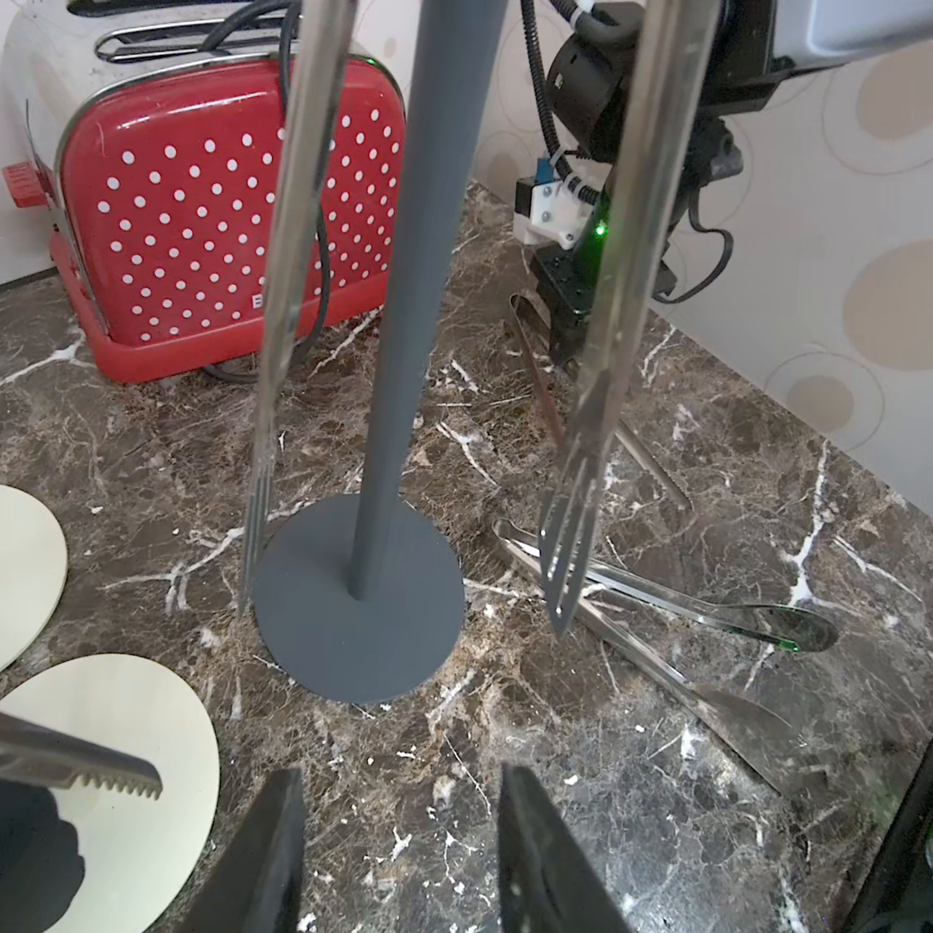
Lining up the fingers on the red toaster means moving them 14.0cm to the left and 12.3cm up.
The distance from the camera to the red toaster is 31.1cm.
